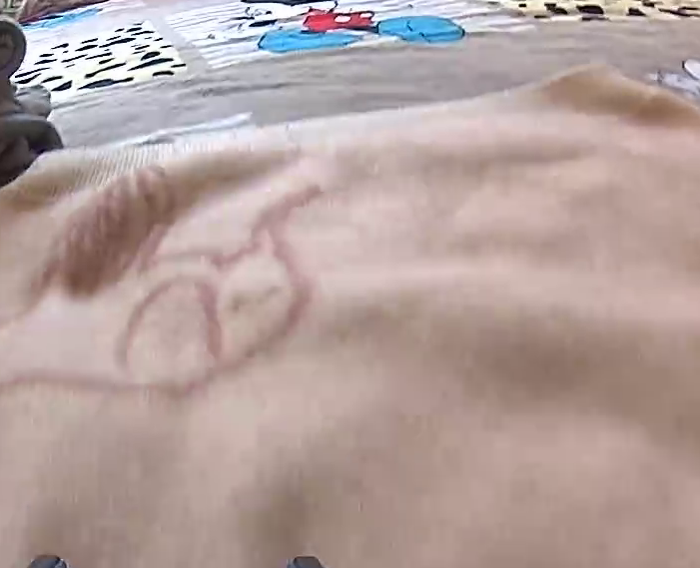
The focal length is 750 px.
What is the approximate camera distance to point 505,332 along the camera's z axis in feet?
0.749

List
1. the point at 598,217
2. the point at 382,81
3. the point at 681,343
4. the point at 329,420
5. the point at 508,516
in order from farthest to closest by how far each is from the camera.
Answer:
the point at 382,81 → the point at 598,217 → the point at 681,343 → the point at 329,420 → the point at 508,516

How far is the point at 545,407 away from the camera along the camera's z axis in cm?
20.2

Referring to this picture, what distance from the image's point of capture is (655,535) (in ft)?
0.540

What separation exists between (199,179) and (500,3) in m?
0.541

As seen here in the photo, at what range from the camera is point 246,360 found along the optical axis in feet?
0.741

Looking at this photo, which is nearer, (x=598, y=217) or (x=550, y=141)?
(x=598, y=217)

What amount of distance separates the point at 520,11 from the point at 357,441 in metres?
0.631

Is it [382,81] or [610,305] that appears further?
[382,81]

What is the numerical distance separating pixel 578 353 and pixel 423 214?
0.108 meters

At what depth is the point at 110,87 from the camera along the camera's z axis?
22.91 inches

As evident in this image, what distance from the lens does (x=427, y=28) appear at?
0.653 meters

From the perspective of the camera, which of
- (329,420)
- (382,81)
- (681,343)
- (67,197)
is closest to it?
(329,420)

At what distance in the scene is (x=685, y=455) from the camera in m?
0.186

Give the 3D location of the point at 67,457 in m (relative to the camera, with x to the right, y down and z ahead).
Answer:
(-0.073, 0.045, 0.180)

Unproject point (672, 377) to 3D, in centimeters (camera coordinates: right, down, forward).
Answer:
(9.9, 2.4, 21.0)

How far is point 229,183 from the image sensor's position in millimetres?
347

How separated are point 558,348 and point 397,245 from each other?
8.6 cm

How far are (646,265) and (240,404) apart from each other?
6.48 inches

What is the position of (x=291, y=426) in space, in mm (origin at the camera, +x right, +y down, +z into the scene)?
(-16, 38, 198)

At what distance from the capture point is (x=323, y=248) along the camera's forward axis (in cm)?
28.6

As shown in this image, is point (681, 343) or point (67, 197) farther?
point (67, 197)

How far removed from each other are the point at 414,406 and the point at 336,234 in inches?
4.31
